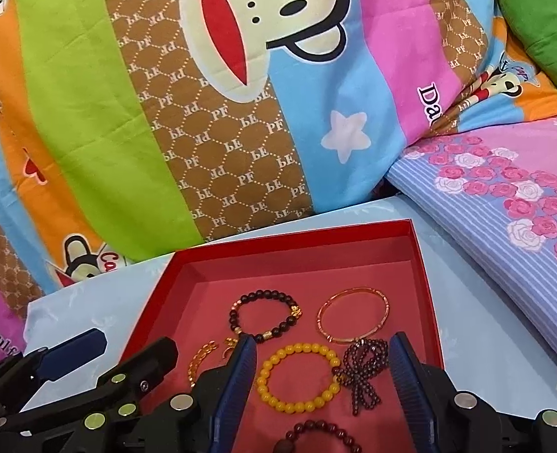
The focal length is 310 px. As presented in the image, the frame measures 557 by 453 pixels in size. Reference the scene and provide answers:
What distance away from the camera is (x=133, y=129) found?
32.0cm

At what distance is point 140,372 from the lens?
0.390 ft

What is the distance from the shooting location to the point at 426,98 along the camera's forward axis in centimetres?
34.2

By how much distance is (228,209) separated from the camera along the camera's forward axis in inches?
14.02

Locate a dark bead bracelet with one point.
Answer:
[266,316]

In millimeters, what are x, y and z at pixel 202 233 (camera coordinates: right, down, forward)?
(-94, 7, 375)

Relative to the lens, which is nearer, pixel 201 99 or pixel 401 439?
pixel 401 439

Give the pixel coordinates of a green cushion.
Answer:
(554, 44)

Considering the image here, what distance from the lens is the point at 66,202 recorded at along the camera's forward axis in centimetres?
35.3

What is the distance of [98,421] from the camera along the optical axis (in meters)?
0.064

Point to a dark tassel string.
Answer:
(362, 374)

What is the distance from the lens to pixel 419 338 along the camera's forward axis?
203mm

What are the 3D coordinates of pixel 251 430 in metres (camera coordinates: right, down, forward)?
(-0.024, 0.143, 0.186)

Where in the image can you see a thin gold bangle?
[355,321]

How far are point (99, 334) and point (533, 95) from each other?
65.7 cm

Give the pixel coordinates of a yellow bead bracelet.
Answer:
[297,376]

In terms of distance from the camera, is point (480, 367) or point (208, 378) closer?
point (208, 378)

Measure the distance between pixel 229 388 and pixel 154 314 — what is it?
21.5 cm

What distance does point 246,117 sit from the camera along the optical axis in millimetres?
317

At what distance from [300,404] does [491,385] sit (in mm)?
136

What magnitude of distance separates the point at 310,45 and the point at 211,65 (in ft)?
0.345

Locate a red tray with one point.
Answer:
(420, 280)

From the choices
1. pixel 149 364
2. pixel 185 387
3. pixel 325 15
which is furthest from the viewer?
pixel 325 15
